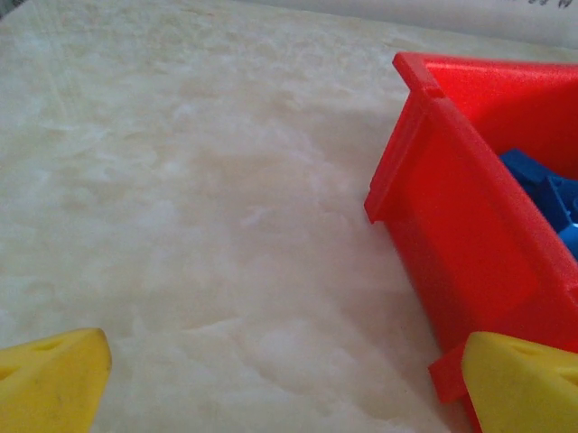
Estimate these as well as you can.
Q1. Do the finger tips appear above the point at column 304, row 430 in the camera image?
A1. yes

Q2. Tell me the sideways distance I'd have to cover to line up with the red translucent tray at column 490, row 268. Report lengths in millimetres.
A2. 66 millimetres to the right

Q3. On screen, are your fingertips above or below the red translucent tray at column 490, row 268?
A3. below

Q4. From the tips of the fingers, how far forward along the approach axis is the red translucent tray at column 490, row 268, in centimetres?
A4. 2.6 centimetres

